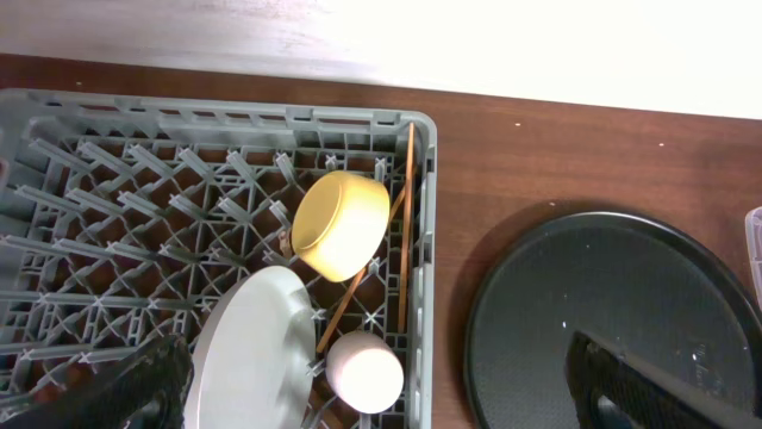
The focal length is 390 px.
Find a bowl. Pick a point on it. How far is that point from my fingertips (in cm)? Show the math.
Where the fingertips would meet: pixel (377, 352), depth ≈ 9.5 cm
Bowl: pixel (339, 223), depth ≈ 36.3 cm
Ahead = object depth − fingertip depth = 36.3 − 9.5 = 26.8 cm
Right of the fingertips ≈ -3.8 cm
Down from the fingertips ≈ -2.6 cm
Straight-line distance = √(ahead² + right² + down²) = √(26.8² + (-3.8)² + (-2.6)²) = 27.2 cm
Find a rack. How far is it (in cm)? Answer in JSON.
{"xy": [120, 179], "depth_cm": 48.1}
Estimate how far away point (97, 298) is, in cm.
43.7
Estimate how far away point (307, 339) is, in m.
0.44
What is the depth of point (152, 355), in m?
0.08
